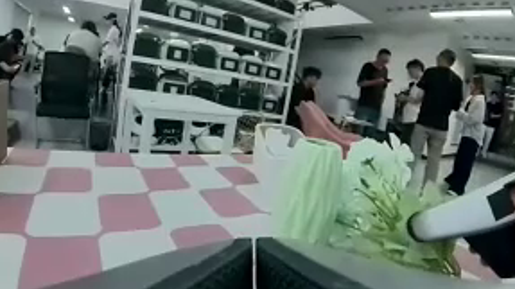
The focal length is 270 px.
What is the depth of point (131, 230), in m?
0.247
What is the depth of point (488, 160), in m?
4.849
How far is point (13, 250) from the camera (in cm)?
16.6
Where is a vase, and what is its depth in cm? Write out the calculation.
Pixel: (311, 189)
Endpoints: (275, 185), (341, 195)
Apparent span = sqrt((341 - 275)^2 + (195 - 185)^2) = 67 px
Actual span ≈ 5.4 cm
Depth = focal length * actual span / apparent span = 270 * 5.4 / 67 = 21.8 cm
